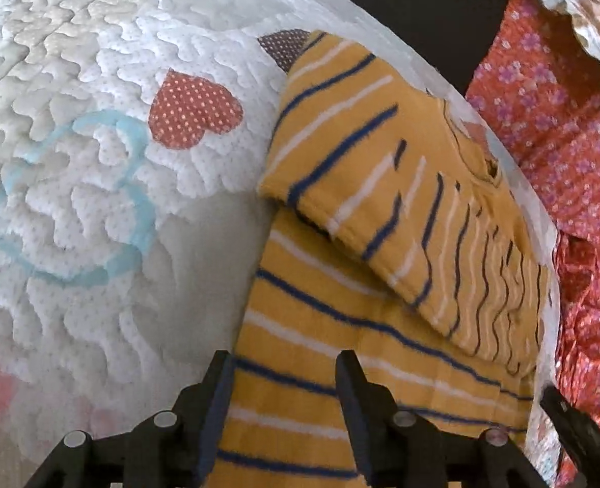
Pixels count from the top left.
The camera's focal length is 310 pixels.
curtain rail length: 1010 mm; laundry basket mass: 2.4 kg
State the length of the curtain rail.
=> The curtain rail is 1010 mm long.
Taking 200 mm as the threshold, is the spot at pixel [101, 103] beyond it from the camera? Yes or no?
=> no
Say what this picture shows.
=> A mustard-yellow striped garment lies partly folded on a light quilted cover, with dark gripper fingers at the bottom of the view.
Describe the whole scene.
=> A mustard-yellow garment with navy and pale stripes lies partly folded over itself on a light quilted cover decorated with hearts and a blue curved outline. Red patterned fabric is visible along the right side, and there is a dark area at the top. Black gripper fingers reach in from the bottom edge.
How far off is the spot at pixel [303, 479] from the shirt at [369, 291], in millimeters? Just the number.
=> 105
